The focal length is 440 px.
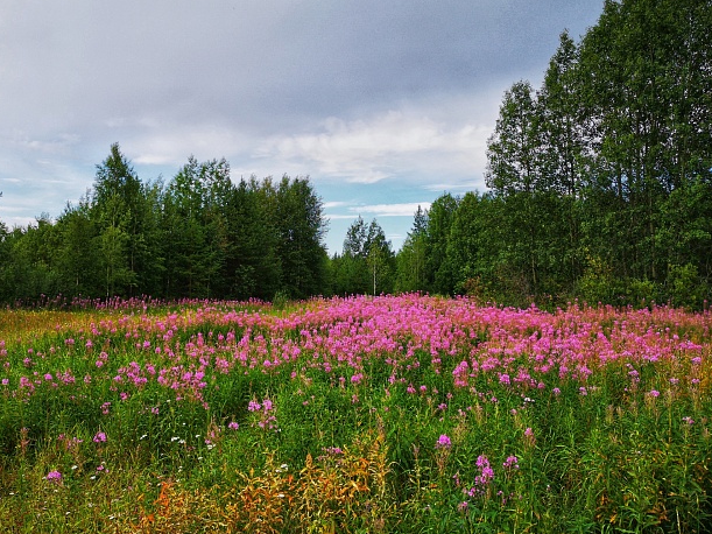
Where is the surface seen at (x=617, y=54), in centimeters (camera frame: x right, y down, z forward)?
(1012, -824, 1715)

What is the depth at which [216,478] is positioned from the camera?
11.9ft

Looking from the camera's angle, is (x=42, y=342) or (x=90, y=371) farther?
(x=42, y=342)

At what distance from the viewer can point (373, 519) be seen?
2.74m

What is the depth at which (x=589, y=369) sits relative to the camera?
554 cm

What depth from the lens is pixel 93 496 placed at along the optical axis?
3.72 m

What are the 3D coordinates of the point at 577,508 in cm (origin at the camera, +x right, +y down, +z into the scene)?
(146, 159, 292)

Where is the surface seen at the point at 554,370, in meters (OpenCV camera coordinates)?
(2.52, 1.31, 5.64)

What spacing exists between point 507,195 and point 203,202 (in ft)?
55.8

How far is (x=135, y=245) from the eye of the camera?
20364 mm

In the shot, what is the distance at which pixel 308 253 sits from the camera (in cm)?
3224

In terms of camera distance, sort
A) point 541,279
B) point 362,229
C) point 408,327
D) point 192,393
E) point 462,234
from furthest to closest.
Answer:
point 362,229, point 462,234, point 541,279, point 408,327, point 192,393

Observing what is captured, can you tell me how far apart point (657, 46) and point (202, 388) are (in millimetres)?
19252

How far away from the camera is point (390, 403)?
4.67 meters

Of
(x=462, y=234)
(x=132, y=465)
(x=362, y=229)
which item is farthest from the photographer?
(x=362, y=229)

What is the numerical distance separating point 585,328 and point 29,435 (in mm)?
8676

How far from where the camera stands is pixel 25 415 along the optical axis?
509 cm

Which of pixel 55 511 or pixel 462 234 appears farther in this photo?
pixel 462 234

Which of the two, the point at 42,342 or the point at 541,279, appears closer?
the point at 42,342

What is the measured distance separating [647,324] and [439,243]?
3128cm

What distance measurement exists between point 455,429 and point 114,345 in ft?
24.3

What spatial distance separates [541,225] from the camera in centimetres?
2111

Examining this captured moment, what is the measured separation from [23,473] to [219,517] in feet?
8.11
